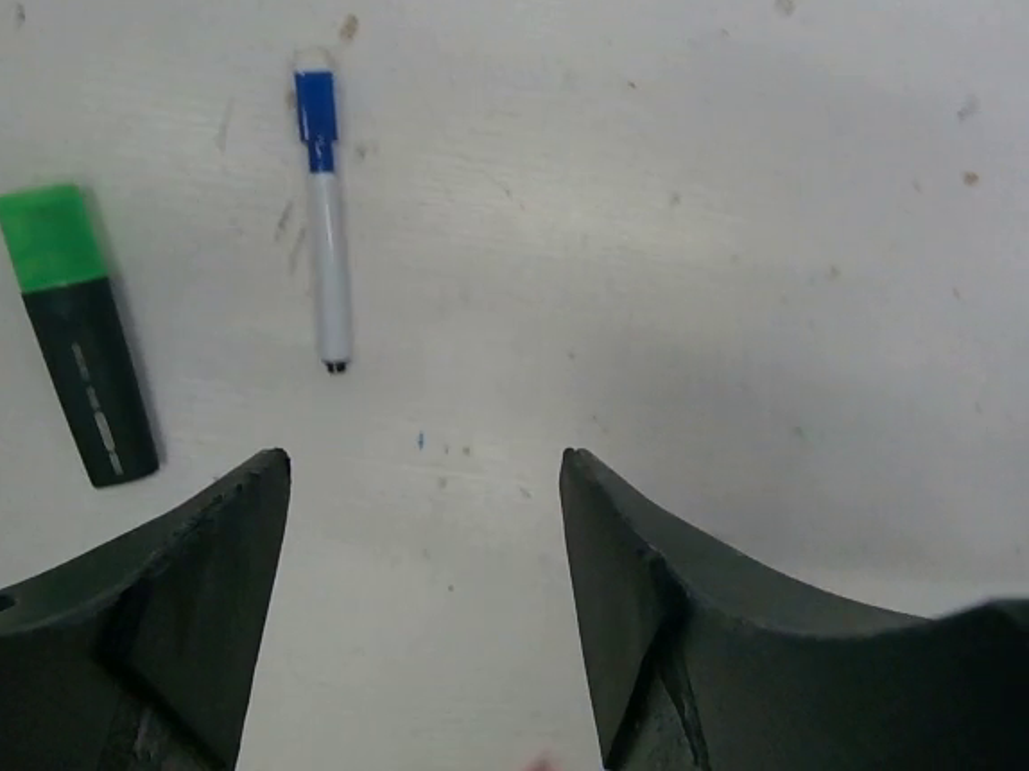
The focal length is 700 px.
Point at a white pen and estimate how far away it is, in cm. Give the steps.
Location: (314, 67)
Edges: (311, 51), (338, 372)
Size in the image = sqrt((338 - 311)**2 + (372 - 51)**2) = 322 px
Physical size ~ 11.3 cm
Depth = focal length * physical size / size in the image = 700 * 11.3 / 322 = 24.6 cm
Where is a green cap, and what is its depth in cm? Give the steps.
Location: (47, 228)
Edges: (34, 188), (65, 284)
Size in the image = sqrt((65 - 34)**2 + (284 - 188)**2) = 101 px
Physical size ~ 3.2 cm
Depth = focal length * physical size / size in the image = 700 * 3.2 / 101 = 22.2 cm
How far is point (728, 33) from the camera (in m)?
0.260
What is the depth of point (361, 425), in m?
0.266
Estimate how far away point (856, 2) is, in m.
0.265
